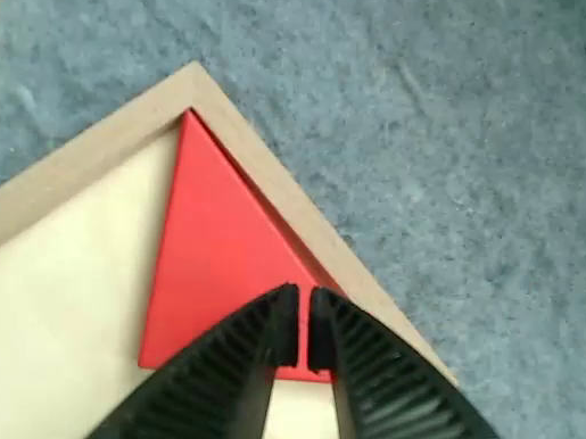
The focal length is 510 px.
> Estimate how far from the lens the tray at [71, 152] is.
Approx. 0.139 m
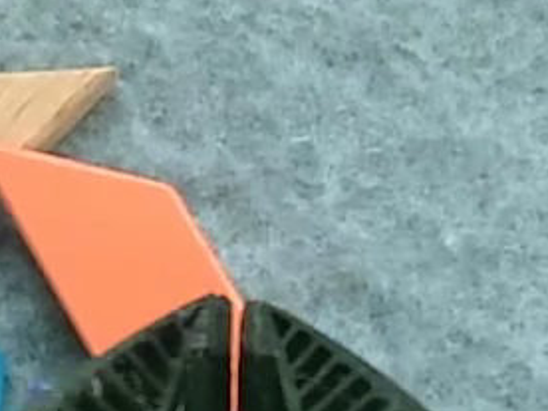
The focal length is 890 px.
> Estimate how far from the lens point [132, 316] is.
Approx. 0.146 m
